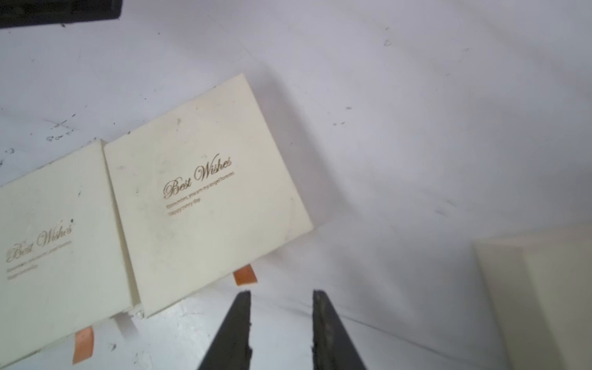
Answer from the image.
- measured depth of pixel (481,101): 16.8 cm
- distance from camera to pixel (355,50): 18.0 cm
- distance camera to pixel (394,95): 17.3 cm
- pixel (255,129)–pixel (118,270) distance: 9.7 cm
